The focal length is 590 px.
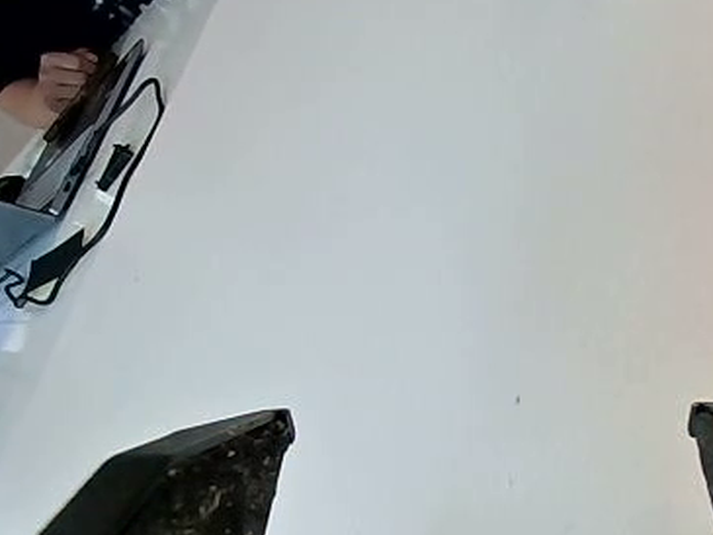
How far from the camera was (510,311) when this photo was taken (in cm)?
15.3

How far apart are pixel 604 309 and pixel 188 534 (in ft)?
0.330

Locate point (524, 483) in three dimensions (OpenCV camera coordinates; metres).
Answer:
(0.037, 0.048, 0.123)

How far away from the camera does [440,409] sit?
6.06 inches

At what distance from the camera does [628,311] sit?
0.412 ft

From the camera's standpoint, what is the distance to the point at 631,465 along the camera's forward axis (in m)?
0.106

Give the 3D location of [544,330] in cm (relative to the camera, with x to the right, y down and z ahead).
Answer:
(4.6, 1.5, 14.1)

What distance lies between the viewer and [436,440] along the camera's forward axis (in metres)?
0.149

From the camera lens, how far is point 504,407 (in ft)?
0.453

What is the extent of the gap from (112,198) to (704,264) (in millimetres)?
526

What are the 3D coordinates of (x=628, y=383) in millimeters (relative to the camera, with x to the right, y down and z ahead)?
(57, 24, 116)

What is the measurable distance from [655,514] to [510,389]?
0.048 metres

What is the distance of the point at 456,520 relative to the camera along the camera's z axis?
0.132 meters

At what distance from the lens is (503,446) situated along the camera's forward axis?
13.3cm

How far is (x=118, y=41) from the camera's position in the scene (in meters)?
0.987
